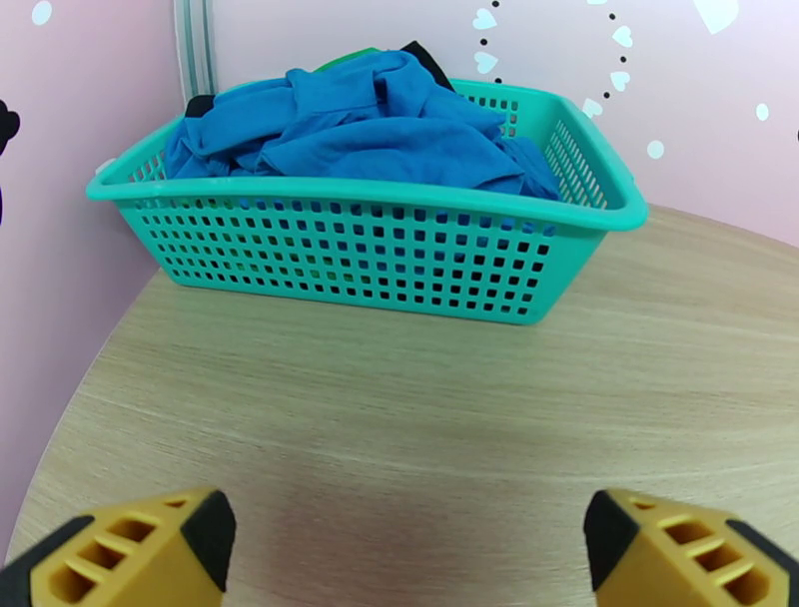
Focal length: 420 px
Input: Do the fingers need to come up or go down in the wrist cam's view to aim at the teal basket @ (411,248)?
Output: up
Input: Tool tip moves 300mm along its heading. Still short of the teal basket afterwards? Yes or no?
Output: no
